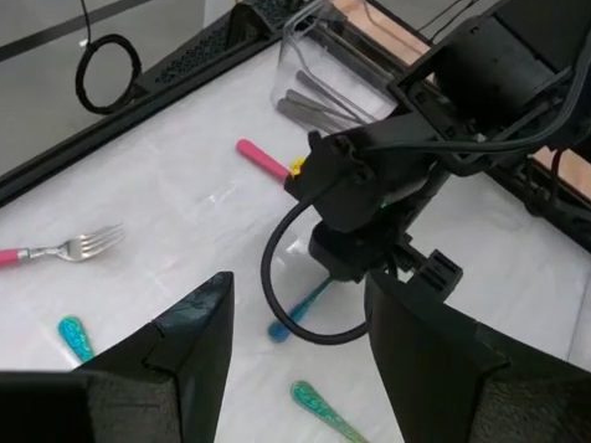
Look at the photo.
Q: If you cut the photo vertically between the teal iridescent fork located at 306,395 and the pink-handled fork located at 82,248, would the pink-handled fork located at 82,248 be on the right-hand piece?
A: no
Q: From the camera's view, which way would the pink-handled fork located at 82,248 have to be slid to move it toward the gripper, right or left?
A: right
